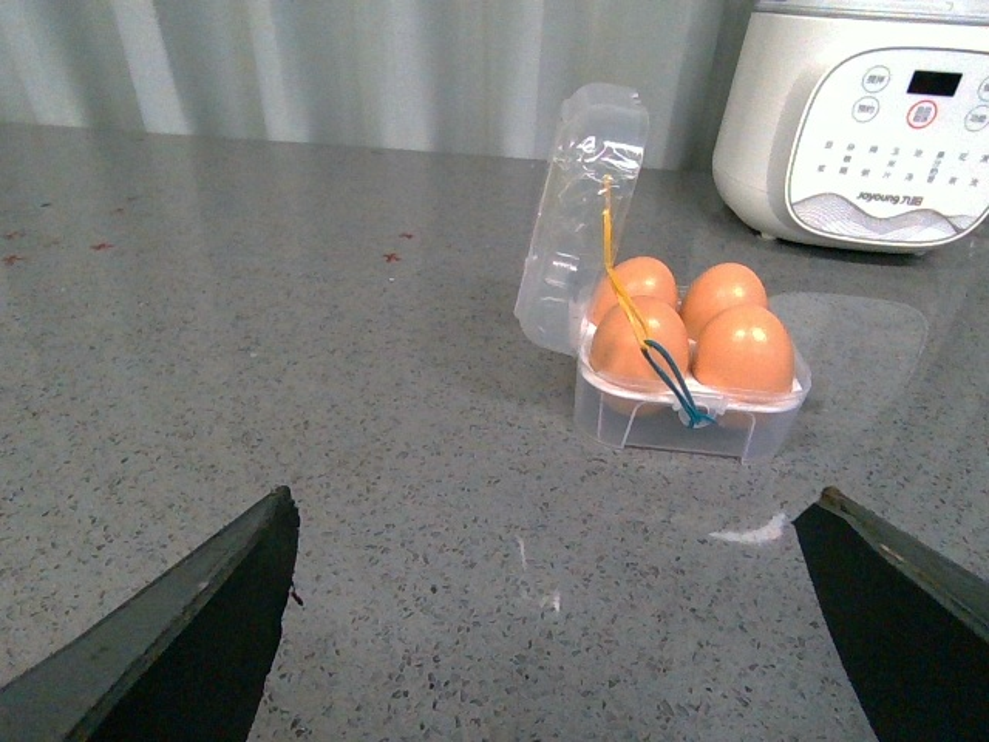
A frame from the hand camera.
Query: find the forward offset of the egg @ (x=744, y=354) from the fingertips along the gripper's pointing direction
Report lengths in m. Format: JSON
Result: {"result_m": 0.141}
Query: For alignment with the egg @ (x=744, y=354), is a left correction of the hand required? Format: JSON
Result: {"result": false}
